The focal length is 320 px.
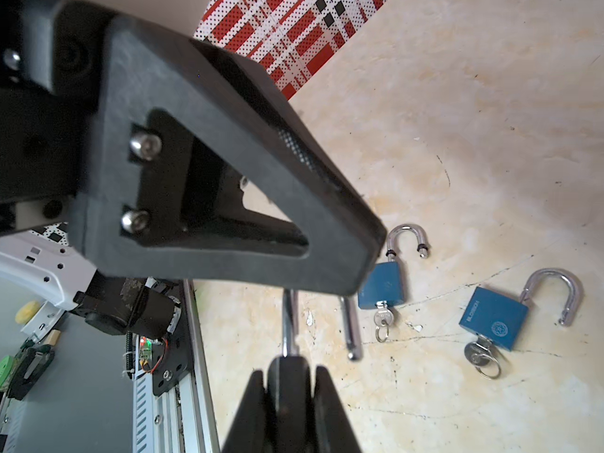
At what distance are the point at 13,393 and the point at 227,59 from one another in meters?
0.876

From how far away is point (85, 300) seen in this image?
0.365m

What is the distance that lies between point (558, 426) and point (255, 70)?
0.278 metres

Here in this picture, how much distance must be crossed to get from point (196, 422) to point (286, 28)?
656mm

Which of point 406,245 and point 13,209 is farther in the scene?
point 406,245

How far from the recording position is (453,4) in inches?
19.38

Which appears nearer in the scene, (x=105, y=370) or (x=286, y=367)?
(x=286, y=367)

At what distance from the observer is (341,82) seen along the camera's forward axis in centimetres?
56.4

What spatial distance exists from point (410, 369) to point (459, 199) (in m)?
0.166

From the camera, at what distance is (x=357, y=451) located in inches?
2.56

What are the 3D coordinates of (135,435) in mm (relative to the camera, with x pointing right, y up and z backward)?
(-225, -262, -422)

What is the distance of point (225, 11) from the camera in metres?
0.569

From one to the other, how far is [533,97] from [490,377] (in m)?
0.273

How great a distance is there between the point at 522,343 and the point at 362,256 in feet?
0.796

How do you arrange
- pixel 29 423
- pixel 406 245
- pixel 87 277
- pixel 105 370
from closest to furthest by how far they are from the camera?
pixel 406 245
pixel 87 277
pixel 105 370
pixel 29 423

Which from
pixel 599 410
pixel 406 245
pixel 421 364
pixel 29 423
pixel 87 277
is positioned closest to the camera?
pixel 599 410

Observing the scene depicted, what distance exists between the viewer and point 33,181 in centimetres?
7.8

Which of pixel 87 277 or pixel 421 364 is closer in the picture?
pixel 421 364

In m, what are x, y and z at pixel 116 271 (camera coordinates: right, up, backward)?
(-0.056, -0.013, -0.093)

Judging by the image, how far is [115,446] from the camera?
434 mm

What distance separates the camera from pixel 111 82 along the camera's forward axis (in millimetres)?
72

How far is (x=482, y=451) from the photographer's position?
9.31 inches

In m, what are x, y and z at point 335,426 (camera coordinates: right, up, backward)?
(0.007, -0.040, -0.071)
